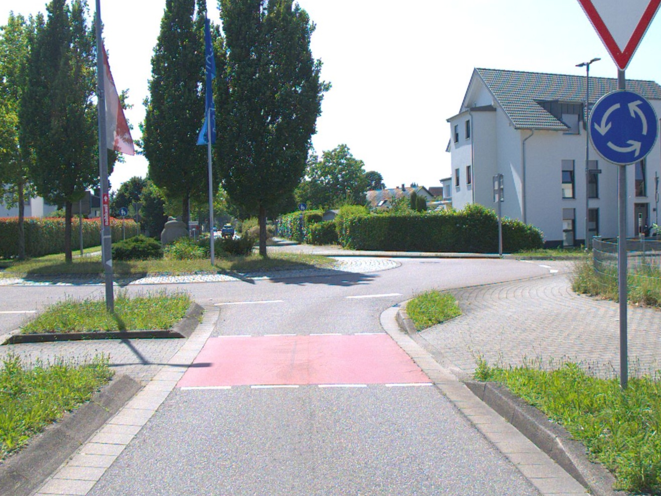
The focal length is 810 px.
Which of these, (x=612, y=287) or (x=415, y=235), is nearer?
(x=612, y=287)

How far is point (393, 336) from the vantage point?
12204 mm

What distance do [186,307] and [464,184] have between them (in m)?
40.4

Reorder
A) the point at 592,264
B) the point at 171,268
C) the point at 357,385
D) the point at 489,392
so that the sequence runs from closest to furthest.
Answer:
the point at 489,392
the point at 357,385
the point at 592,264
the point at 171,268

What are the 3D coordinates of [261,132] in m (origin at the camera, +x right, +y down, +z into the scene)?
(-2.32, -3.73, 27.26)

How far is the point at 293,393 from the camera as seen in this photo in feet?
25.9

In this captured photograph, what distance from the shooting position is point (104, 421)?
662 cm

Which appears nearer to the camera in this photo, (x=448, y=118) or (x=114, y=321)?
(x=114, y=321)

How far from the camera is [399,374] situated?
8.95 m

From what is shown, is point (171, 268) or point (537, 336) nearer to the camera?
point (537, 336)

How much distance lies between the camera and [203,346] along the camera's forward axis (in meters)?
11.3

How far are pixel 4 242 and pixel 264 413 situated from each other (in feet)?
159

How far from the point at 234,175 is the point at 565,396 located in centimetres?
2230

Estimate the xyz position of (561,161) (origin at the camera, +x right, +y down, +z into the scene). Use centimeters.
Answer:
(1391, -497, 4915)

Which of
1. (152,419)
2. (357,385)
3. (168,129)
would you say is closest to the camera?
(152,419)

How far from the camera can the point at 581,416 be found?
613 centimetres

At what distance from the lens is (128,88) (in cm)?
2865

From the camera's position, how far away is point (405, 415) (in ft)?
22.8

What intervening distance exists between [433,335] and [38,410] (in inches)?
291

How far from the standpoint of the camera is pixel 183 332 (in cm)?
1242

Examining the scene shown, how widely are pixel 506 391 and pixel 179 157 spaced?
27.9 meters

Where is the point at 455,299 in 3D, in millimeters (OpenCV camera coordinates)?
(2489, 976, 16236)

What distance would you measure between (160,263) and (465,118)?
3129 centimetres
